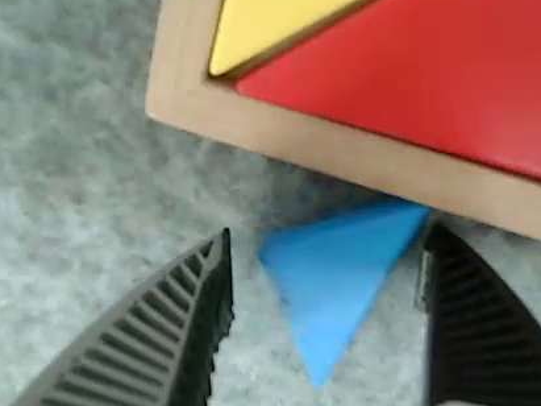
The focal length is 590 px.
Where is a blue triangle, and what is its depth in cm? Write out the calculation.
Location: (328, 266)
Endpoints: (271, 236), (374, 298)
Span in the image = √((374 - 271)² + (298 - 236)²) = 120 px
True span ≈ 2.4 cm
Depth = focal length × true span / span in the image = 590 × 2.4 / 120 = 11.8 cm
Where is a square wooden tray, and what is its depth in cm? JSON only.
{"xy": [184, 100], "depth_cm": 11.1}
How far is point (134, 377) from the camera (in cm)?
8.8
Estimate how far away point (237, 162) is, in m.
0.123
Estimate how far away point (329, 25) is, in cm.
10.2
